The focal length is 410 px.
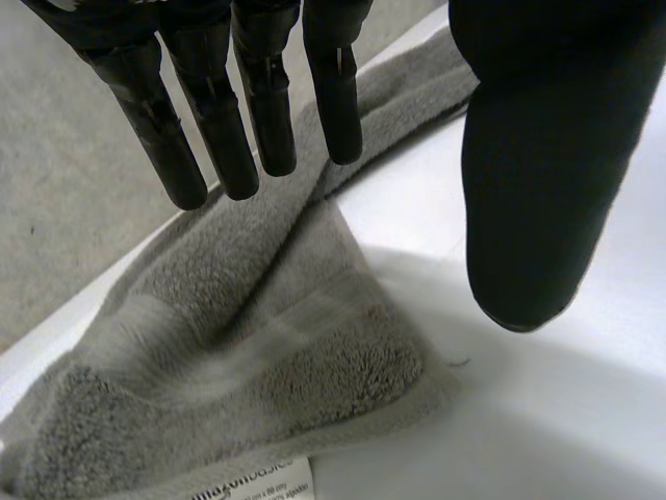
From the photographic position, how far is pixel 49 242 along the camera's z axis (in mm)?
551

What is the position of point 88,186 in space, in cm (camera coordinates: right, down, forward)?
(-34.3, -9.3, 56.8)

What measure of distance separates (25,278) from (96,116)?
9.43 inches

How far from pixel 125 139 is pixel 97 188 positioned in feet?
0.27

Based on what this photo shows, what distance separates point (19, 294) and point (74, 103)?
26.5 cm

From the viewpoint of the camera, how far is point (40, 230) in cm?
54.4

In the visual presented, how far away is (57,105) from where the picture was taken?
0.54 meters

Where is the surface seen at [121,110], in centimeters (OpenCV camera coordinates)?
(-30.3, -20.3, 57.7)

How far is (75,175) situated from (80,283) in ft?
0.50

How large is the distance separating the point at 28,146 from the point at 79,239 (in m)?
0.13

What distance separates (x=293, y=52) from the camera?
707mm

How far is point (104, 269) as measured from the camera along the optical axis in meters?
0.59

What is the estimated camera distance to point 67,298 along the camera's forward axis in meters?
0.57

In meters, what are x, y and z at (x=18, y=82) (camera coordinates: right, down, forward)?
(-0.397, -0.215, 0.510)

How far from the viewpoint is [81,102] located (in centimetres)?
54.9

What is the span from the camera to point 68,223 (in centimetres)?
56.0

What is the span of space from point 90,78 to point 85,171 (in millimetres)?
125

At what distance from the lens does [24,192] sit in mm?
529
